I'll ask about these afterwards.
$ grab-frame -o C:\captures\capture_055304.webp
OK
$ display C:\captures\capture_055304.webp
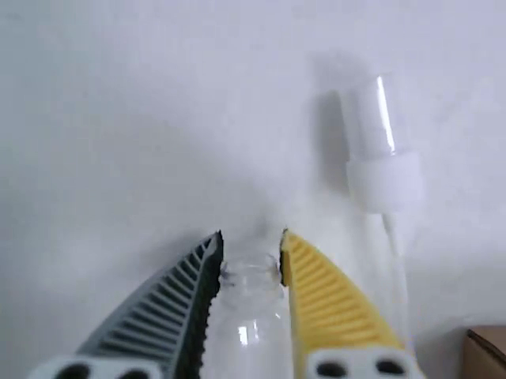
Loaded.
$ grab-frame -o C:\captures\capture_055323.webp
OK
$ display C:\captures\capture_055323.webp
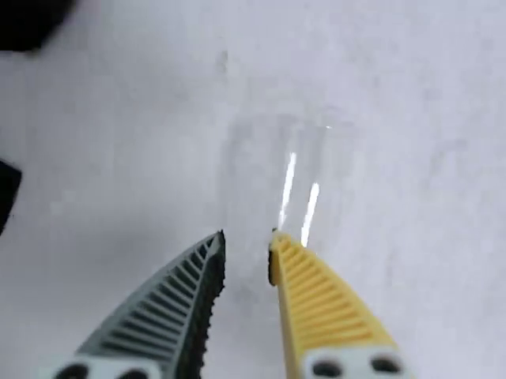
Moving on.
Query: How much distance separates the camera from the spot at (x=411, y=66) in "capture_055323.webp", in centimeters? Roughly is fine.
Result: 19
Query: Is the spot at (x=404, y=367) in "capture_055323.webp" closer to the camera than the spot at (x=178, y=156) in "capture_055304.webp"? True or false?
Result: true
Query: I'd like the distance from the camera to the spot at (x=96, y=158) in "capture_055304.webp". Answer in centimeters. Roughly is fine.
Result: 14
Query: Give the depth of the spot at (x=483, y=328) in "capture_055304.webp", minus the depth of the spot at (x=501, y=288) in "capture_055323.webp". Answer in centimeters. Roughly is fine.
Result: -5
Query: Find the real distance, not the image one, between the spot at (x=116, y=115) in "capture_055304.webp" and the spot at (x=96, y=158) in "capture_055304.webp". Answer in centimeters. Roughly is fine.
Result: 2
